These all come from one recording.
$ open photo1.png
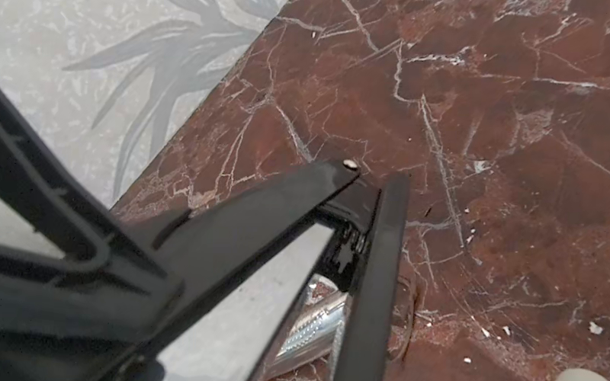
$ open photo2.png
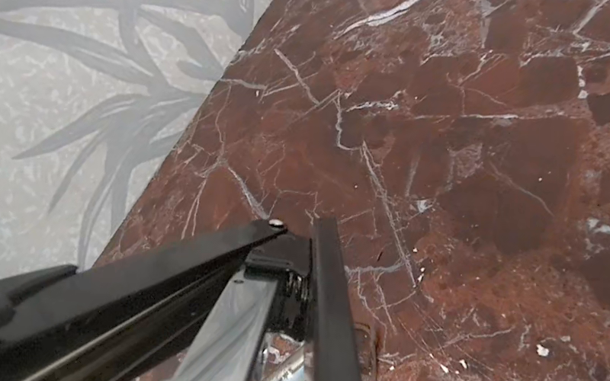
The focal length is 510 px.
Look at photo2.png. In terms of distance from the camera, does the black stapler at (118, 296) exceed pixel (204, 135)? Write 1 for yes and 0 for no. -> 0
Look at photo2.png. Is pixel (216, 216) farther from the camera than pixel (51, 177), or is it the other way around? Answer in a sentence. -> That's pixel (51, 177).
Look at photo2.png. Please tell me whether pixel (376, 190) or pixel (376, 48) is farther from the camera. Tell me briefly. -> Pixel (376, 48), by depth.
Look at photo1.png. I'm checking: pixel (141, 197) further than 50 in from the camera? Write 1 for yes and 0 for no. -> 0
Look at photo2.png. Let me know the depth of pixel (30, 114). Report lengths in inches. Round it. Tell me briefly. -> About 24 in.
